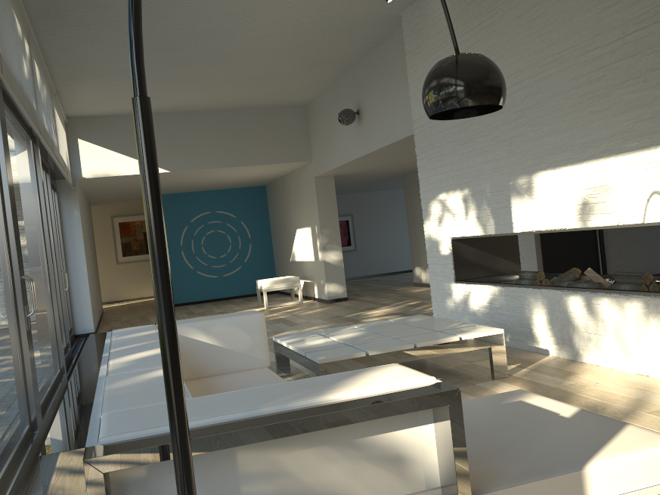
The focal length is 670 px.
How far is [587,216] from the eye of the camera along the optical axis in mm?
4220

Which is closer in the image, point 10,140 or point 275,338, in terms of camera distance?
point 10,140

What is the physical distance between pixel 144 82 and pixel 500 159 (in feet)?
14.7

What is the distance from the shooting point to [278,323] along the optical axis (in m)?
8.46

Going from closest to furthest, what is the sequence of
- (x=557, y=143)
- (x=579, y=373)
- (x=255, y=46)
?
(x=579, y=373)
(x=557, y=143)
(x=255, y=46)

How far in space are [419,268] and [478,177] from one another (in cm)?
624

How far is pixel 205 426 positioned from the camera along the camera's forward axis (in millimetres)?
1352

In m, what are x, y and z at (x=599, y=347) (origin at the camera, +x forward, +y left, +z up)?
(4.23, -1.70, -0.63)

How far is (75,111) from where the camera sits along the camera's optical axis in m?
8.93

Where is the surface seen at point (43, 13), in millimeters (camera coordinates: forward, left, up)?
(5395, 2308, 1887)

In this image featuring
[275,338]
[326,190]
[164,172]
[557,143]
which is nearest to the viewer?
[557,143]

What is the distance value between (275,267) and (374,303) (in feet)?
14.3

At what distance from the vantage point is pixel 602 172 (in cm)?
405

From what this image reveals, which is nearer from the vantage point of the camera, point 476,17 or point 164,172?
point 476,17

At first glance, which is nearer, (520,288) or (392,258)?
(520,288)

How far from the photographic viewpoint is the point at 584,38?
13.3ft

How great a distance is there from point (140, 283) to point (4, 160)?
13.2 m

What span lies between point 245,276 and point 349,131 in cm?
558

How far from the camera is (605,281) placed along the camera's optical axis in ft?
15.2

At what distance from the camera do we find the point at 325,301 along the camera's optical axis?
1041cm

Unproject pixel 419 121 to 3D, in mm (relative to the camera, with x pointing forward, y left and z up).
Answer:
(6309, -835, 1183)

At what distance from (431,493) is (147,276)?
620 inches

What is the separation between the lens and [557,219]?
450 centimetres
